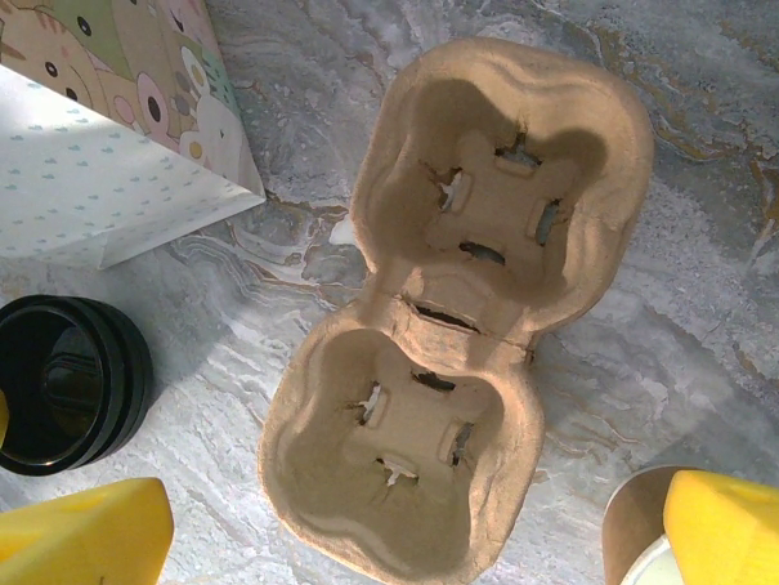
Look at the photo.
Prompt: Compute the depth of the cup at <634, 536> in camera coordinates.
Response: 16.6 centimetres

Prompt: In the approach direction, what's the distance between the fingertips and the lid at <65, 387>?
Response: 16.1 centimetres

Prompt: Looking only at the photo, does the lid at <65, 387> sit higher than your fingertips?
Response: yes

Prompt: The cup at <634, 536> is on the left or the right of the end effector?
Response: right

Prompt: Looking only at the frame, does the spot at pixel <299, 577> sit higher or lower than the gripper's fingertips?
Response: lower

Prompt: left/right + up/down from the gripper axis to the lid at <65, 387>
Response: left by 19.2 centimetres, then down by 8.3 centimetres

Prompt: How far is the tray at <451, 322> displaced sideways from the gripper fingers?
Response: right by 1.4 centimetres

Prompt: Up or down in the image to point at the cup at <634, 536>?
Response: down

